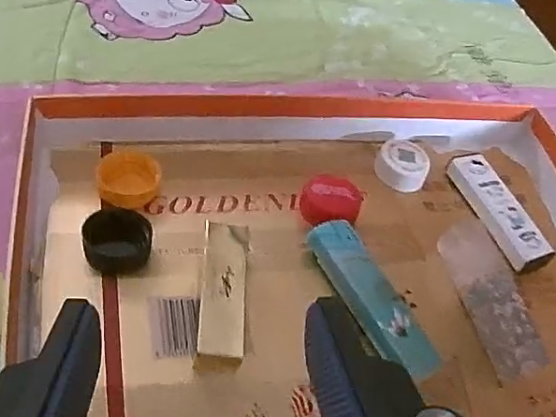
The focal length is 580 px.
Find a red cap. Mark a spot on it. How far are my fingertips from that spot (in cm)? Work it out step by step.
Where the fingertips would meet: pixel (206, 314), depth ≈ 13.1 cm
Red cap: pixel (329, 196), depth ≈ 27.3 cm
Ahead = object depth - fingertip depth = 27.3 - 13.1 = 14.2 cm
Right of the fingertips ≈ 5.9 cm
Down from the fingertips ≈ -1.9 cm
Distance = √(ahead² + right² + down²) = √(14.2² + 5.9² + (-1.9)²) = 15.5 cm
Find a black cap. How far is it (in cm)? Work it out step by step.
Location: (116, 234)
Edge pixels: (82, 240), (151, 240)
Apparent size = 151 - 82 = 69 px
Real size ≈ 2.9 cm
Depth = focal length · real size / apparent size = 580 · 2.9 / 69 = 24.4 cm
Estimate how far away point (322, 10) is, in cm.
42.1
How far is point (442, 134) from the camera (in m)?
0.325
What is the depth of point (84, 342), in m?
0.106
